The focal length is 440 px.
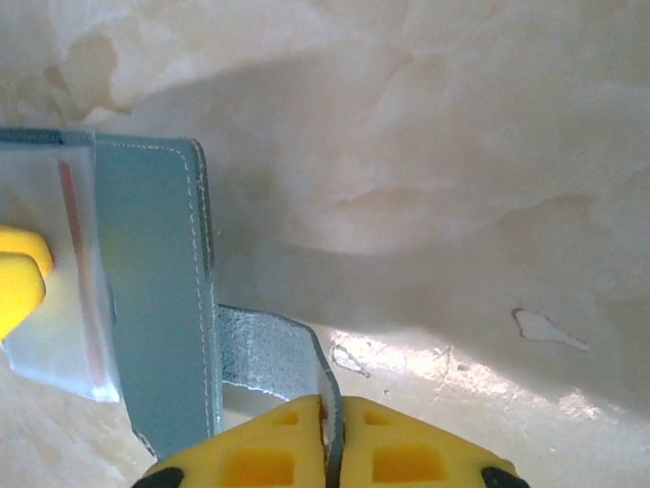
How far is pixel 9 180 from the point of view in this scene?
16.8cm

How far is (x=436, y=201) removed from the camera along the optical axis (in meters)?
0.104

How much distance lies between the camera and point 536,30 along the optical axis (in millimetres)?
88

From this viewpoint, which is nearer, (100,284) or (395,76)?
(395,76)

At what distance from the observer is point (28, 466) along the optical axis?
239 mm

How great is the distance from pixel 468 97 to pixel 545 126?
1.7cm

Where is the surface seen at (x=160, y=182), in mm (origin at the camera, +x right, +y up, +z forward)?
(-50, 19, 134)

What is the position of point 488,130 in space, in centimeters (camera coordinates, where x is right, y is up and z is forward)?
(3.5, 2.5, 9.6)

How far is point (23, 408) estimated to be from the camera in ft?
0.745

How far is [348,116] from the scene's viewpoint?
0.110m

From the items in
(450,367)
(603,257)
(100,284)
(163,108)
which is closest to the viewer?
(603,257)

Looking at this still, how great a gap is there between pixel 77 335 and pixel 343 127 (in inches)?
5.21

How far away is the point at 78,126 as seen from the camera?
0.520ft

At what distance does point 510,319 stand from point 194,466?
0.075 metres

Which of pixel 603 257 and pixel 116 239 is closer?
pixel 603 257

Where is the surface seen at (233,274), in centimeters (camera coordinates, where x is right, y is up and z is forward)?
(-2.9, -1.0, 13.9)

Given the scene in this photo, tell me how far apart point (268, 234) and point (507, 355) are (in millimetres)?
71

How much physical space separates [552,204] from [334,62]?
0.198ft

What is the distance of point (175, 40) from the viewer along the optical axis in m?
0.130

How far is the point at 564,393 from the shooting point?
0.100 m

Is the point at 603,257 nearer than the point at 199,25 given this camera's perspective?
Yes

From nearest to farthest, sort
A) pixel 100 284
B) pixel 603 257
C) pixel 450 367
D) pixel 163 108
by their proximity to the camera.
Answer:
pixel 603 257
pixel 450 367
pixel 163 108
pixel 100 284
